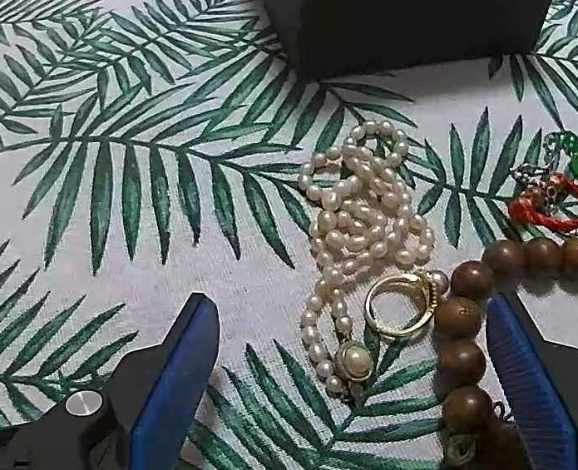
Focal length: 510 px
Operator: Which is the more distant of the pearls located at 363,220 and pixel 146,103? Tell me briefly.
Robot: Farther: pixel 146,103
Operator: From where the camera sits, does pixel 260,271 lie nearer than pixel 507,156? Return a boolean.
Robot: True
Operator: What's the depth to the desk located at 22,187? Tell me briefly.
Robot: About 18 cm.
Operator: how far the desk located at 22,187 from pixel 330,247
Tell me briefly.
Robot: Looks like 12 cm.
